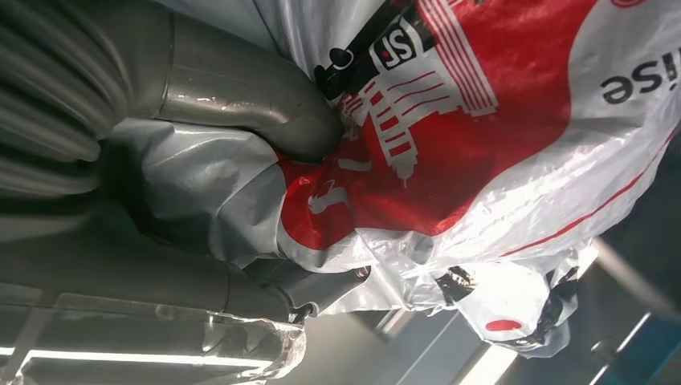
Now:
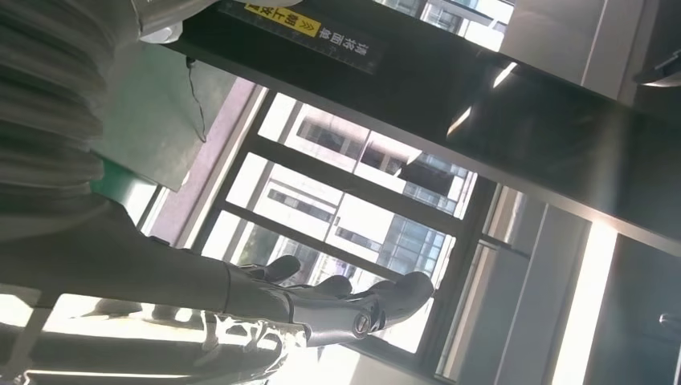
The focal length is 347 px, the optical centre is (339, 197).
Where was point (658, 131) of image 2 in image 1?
out of view
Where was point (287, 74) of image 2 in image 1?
out of view
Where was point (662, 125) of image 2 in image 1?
out of view
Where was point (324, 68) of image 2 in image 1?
out of view
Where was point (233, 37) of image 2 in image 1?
out of view
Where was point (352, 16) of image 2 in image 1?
out of view
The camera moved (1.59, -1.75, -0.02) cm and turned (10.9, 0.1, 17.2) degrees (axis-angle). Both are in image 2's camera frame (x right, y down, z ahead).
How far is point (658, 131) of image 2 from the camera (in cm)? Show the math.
Match in image 1: out of view, so can't triangulate
Depth ≈ 40.8 cm
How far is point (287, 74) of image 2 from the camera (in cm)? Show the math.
Match in image 1: out of view, so can't triangulate
Depth ≈ 39.1 cm
